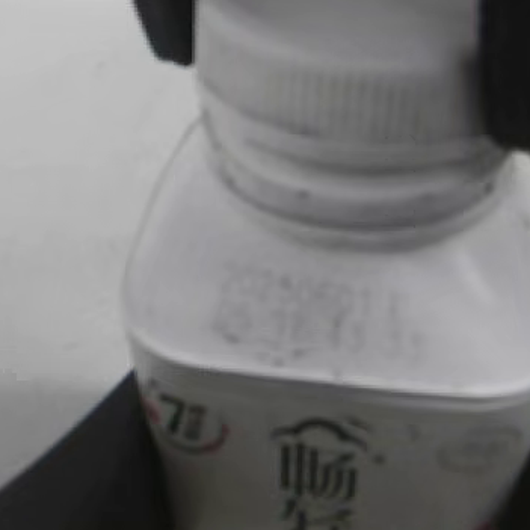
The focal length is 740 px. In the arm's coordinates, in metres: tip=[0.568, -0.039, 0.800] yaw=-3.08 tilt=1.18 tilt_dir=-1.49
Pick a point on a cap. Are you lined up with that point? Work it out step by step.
Cap: pixel (343, 41)
Spot straight below the gripper: (335, 401)
Error right in the picture ~ 0.003 m
Error up in the picture ~ 0.000 m
Picture right, in the arm's axes = (cos(yaw), sin(yaw)) = (cos(-3.08), sin(-3.08)) = (-0.998, -0.062)
Picture up, in the arm's axes = (-sin(yaw), cos(yaw)) = (0.062, -0.998)
Move = error right * picture right + error up * picture up = 0.003 * (-0.998, -0.062) + 0.000 * (0.062, -0.998) = (-0.003, 0.000) m
Target = tip + move = (0.568, -0.039) + (-0.003, 0.000) = (0.565, -0.039) m
Distance to move = sqrt((-0.003)**2 + 0.000**2) = 0.003 m
Lined up (within 0.02 m)? 0.003 < 0.02, so yes
